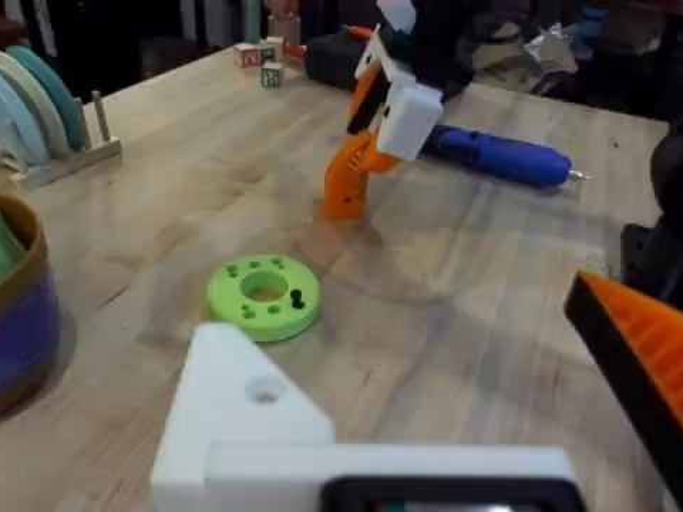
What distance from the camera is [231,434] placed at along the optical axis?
103mm

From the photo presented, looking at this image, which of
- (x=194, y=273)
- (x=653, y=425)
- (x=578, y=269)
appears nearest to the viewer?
(x=653, y=425)

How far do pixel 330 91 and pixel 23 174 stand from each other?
47.4cm

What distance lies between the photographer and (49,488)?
28.4 centimetres

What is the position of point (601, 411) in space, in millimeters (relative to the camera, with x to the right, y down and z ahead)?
(181, 109, 363)

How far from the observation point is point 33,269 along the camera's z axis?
29.4 centimetres

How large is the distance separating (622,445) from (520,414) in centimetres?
6.6

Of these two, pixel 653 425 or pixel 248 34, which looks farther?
pixel 248 34

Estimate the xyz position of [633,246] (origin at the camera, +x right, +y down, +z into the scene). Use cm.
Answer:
(28.4, -0.9, 50.8)

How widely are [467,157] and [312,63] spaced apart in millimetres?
349

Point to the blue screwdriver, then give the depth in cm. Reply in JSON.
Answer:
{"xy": [500, 154], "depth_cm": 62.0}

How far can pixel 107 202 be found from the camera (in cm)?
52.1

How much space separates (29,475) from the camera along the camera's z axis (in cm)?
28.9

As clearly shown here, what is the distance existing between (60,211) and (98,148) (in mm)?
111

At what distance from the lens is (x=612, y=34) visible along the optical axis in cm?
180.6

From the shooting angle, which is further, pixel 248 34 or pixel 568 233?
pixel 248 34

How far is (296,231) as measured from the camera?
20.06 inches

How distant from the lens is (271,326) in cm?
37.9
